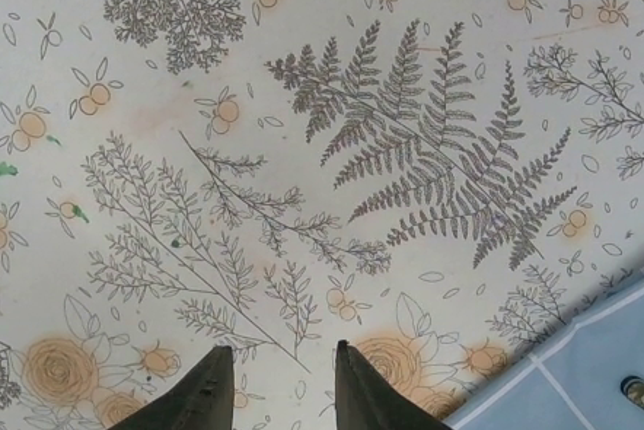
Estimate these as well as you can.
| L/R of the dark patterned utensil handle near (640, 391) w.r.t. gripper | Right. |
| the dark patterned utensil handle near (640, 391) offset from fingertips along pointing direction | 2.6 in. |
